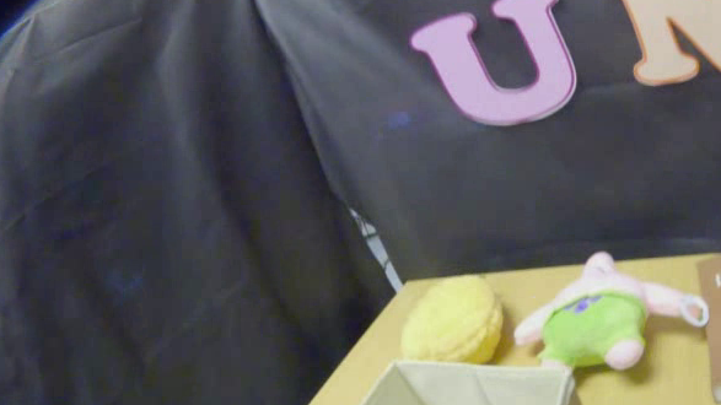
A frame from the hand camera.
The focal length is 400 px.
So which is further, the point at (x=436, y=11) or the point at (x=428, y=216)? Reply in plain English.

The point at (x=428, y=216) is deeper.

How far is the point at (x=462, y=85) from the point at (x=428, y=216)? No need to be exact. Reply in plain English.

Roughly 36 cm in a straight line.

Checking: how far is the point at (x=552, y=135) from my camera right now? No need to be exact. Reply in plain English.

It's about 71 cm away.

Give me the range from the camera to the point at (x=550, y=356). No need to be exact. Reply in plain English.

Maybe 41 cm.

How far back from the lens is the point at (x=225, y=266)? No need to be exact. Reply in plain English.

79 cm or so.

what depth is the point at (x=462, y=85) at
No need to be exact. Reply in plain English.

Roughly 78 cm from the viewpoint.

